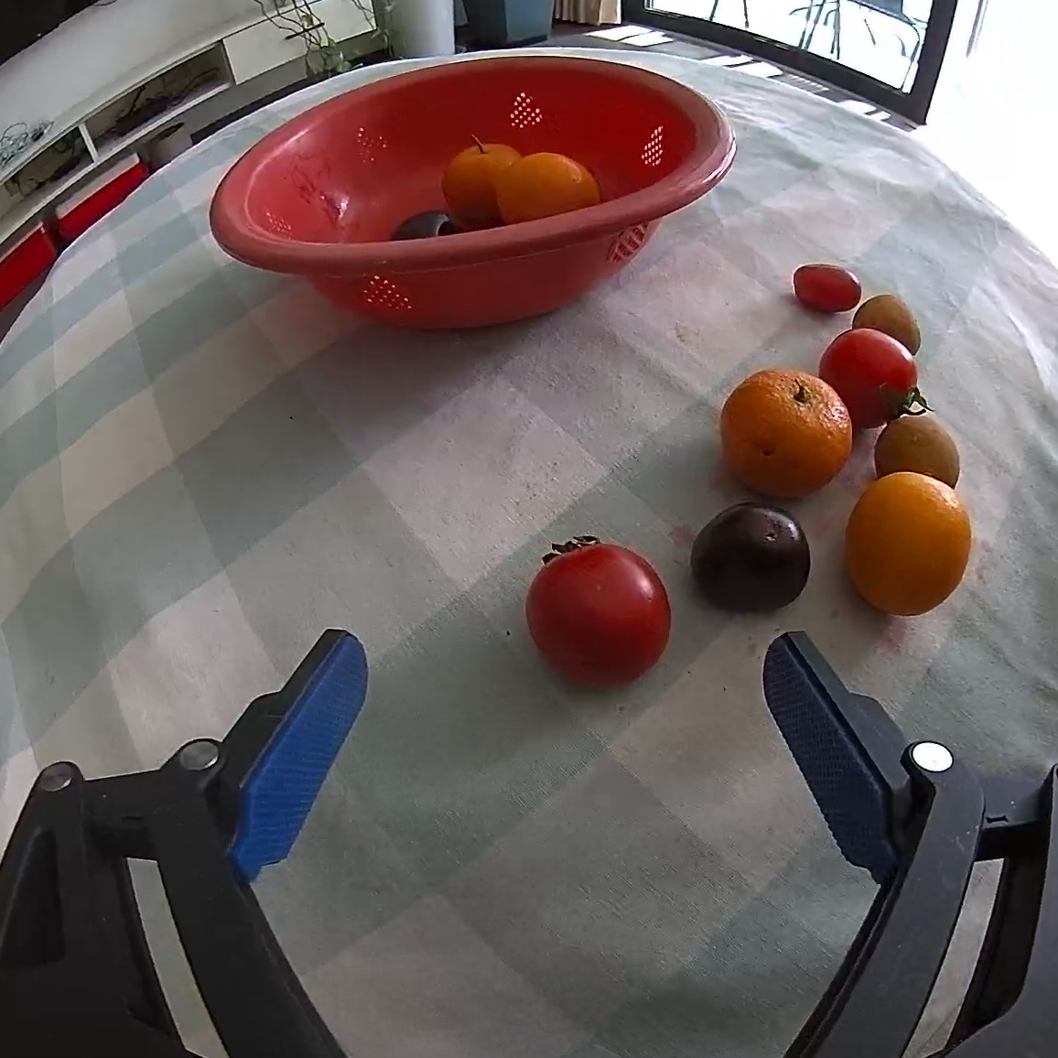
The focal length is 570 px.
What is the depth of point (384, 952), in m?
0.09
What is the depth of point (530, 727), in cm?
12.5
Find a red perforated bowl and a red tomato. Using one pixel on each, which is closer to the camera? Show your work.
Red perforated bowl: at (314, 202), depth ≈ 21.0 cm
Red tomato: at (599, 616), depth ≈ 11.5 cm
Compare the depths: 11.5 < 21.0
Closer: red tomato
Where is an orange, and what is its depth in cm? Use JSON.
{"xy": [909, 533], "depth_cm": 11.8}
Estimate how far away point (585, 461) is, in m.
0.16
